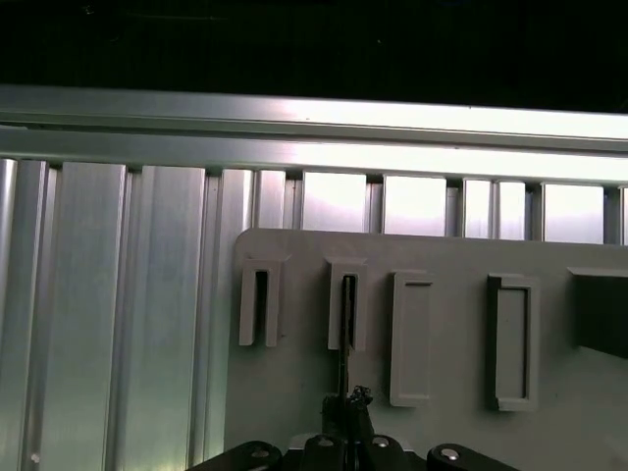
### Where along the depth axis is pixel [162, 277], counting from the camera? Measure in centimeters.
18.6 centimeters.

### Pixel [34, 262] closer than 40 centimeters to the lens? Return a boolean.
True

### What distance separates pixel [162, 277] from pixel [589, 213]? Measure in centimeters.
21.2 centimeters.

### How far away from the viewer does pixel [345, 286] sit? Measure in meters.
0.159 meters.

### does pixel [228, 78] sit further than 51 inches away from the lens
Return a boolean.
False

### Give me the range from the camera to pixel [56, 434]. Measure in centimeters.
18.3 centimeters.

